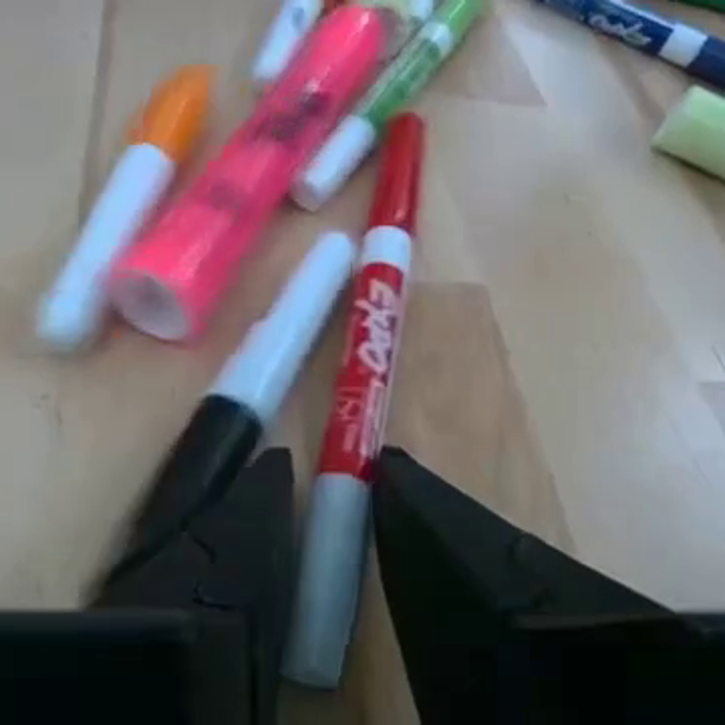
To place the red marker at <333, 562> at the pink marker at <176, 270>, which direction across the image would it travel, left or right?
left
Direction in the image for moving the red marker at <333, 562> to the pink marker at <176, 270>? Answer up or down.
up
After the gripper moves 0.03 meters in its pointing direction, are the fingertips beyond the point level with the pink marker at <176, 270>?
yes
